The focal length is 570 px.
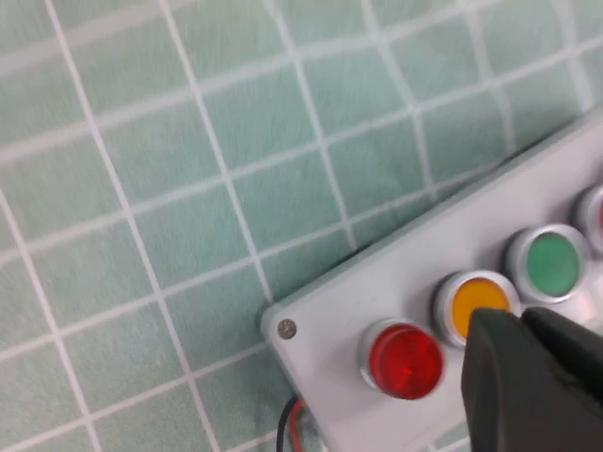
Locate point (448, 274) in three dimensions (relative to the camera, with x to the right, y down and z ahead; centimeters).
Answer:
(5.8, 1.6, 21.6)

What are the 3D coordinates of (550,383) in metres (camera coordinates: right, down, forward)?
(0.038, 0.022, 0.086)

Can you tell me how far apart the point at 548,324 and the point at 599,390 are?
2.3cm

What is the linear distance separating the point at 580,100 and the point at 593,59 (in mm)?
23

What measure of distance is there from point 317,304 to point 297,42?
136 mm

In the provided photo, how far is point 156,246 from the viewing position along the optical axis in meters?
0.265

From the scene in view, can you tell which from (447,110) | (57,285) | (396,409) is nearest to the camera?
(396,409)

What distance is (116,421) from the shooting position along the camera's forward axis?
260mm

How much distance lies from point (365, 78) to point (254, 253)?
102 millimetres

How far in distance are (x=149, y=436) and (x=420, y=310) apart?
0.138m

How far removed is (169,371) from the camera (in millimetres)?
264

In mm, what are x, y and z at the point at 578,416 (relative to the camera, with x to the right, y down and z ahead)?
(38, 24, 76)

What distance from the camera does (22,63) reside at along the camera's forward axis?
25.9cm

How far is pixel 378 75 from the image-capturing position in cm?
28.2

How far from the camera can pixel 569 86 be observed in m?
0.296

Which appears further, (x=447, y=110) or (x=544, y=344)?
(x=447, y=110)

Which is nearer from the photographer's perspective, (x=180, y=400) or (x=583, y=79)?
(x=180, y=400)

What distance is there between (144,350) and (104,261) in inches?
1.77

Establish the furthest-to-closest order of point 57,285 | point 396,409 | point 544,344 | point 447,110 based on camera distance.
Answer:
point 447,110, point 57,285, point 396,409, point 544,344

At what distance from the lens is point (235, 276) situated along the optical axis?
270 millimetres

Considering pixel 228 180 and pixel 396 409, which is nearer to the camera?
pixel 396 409

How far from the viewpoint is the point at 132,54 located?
26.5cm

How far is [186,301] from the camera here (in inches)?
10.49
